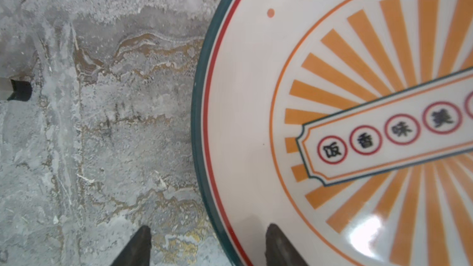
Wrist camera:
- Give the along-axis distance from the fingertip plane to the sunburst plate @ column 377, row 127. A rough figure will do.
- 0.02 m
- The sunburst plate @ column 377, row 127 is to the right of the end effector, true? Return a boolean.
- true
